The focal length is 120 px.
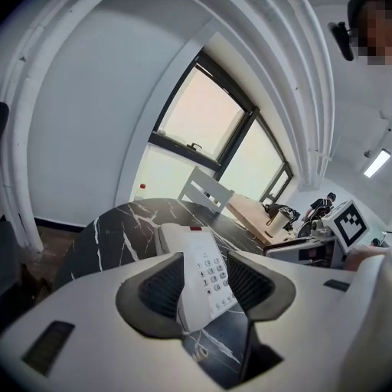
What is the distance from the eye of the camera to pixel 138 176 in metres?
1.060

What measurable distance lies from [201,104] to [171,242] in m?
1.220

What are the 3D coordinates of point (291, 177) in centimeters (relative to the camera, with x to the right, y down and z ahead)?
(267.6, -53.9, 264.9)

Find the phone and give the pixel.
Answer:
(192, 252)

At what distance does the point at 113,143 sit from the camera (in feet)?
1.862

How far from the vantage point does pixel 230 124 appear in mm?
1187

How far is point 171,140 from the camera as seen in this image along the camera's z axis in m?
0.993

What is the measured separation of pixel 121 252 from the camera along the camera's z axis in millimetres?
213

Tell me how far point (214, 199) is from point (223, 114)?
0.977 m

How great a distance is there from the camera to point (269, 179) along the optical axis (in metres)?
2.223

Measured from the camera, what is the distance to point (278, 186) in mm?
2663

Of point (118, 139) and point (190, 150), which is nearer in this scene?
point (118, 139)

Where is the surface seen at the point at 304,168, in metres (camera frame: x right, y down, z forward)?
(2.636, -0.679, 2.129)

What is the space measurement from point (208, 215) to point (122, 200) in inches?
25.07

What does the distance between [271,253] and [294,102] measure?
1.656 m

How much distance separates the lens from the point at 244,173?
172.6cm

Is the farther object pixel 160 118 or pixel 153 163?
pixel 153 163
